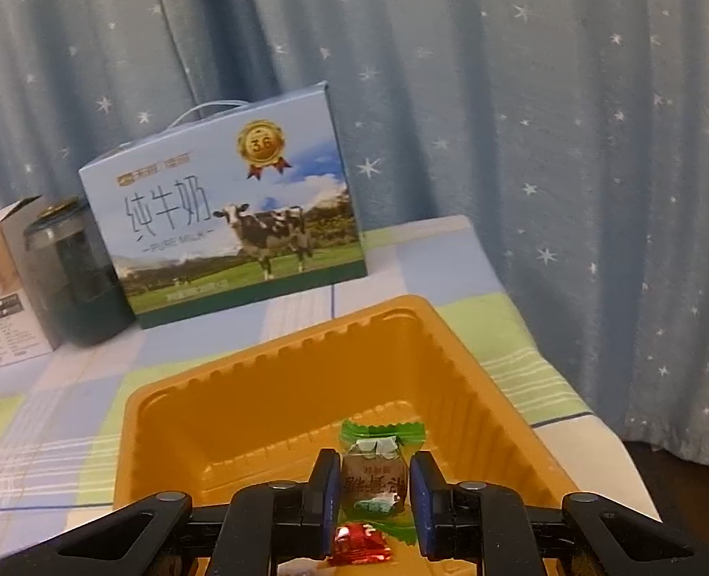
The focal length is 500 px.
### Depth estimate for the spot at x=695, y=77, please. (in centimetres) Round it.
67 centimetres, roughly.

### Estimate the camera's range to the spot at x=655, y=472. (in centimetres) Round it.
Around 103 centimetres.

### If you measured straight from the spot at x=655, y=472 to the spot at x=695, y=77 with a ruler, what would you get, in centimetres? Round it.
The distance is about 90 centimetres.

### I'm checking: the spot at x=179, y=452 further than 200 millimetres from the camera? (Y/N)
Y

